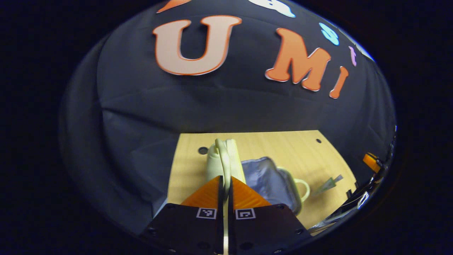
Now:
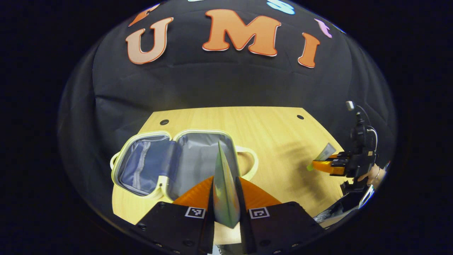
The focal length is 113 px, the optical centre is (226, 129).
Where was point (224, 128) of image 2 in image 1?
[267, 154]
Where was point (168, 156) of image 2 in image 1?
hidden
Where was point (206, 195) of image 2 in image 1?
on the gripper
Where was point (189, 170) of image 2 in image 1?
hidden
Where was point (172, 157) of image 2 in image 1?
hidden
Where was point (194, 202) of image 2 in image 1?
on the gripper
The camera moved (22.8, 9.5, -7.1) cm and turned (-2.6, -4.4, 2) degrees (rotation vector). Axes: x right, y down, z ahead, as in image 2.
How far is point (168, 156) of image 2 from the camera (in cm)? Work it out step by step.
Same point in image 1: hidden, so can't triangulate
Depth ≈ 31.8 cm
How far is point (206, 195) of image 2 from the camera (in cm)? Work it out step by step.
Same point in image 1: it moves with the camera, so can't triangulate
Depth ≈ 9.1 cm
